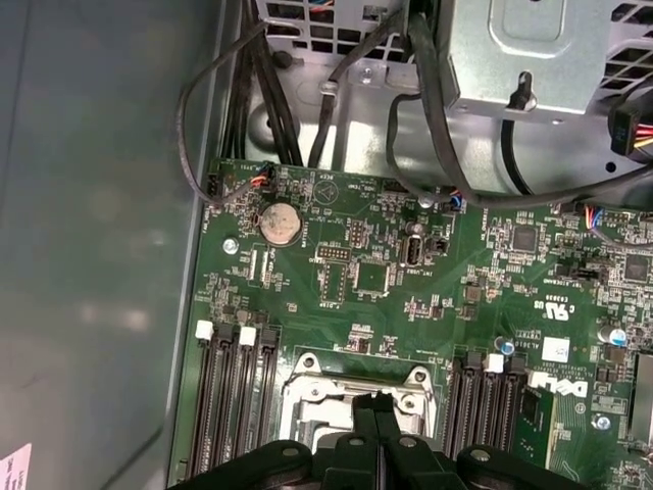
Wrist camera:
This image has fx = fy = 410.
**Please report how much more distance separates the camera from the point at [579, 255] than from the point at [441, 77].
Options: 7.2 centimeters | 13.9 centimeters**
7.2 centimeters

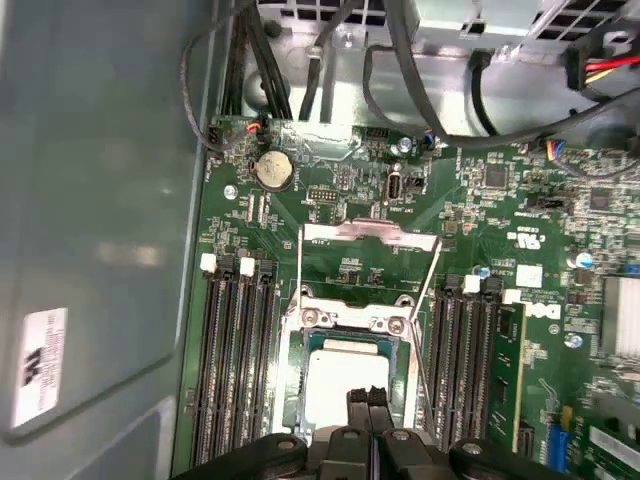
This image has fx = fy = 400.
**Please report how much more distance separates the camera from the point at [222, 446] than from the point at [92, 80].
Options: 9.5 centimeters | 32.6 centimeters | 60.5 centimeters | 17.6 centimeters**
9.5 centimeters

